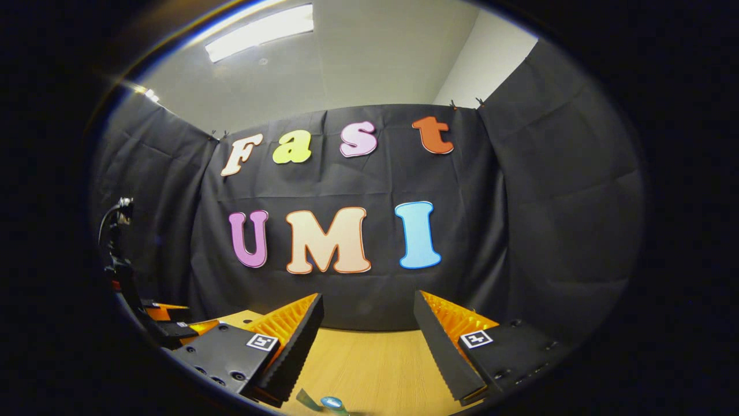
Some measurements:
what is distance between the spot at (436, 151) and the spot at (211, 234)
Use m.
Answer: 1.349 meters.
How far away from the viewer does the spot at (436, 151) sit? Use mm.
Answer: 837 millimeters.
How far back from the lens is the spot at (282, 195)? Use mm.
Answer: 811 millimeters.
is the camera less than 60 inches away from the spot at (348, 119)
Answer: Yep.
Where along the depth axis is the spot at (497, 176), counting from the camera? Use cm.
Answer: 77.0 centimeters.
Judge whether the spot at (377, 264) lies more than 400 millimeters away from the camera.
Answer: Yep.
